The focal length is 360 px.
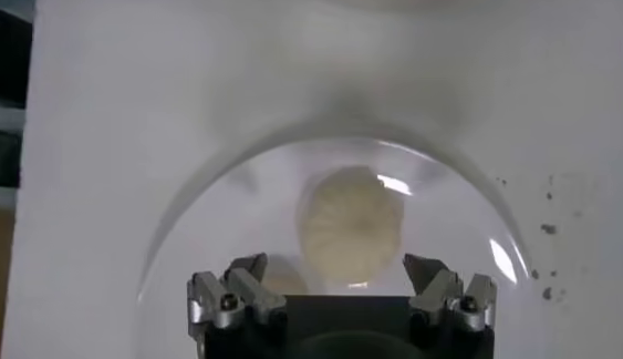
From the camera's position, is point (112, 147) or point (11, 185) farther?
point (11, 185)

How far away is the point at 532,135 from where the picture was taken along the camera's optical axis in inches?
12.22

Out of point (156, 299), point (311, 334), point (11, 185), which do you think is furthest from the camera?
point (11, 185)

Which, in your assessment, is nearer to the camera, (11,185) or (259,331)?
(259,331)

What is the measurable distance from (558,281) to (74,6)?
462mm

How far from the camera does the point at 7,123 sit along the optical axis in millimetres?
768

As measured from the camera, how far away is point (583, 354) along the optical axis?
0.306m

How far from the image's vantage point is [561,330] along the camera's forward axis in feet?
1.001

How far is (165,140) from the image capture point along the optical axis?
0.946 ft

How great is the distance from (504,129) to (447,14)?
11.0 centimetres

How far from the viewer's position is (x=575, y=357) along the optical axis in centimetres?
30.5

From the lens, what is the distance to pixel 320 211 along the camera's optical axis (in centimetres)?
28.8

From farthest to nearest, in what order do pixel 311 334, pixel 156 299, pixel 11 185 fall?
pixel 11 185 > pixel 156 299 > pixel 311 334

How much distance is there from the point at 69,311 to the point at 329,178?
222 mm

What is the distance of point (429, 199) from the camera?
0.294 m

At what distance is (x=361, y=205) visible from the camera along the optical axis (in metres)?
0.290

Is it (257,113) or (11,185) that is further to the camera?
(11,185)

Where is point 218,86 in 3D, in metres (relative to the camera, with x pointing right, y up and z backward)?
(-0.075, 0.075, -0.293)

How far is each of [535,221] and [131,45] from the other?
0.367m

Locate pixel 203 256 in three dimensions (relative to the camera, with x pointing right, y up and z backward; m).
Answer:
(-0.083, -0.059, -0.281)

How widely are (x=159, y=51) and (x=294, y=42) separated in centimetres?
10.9

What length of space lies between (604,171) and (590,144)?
2.7 centimetres

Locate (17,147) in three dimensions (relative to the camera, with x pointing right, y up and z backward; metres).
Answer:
(-0.624, 0.067, -0.775)
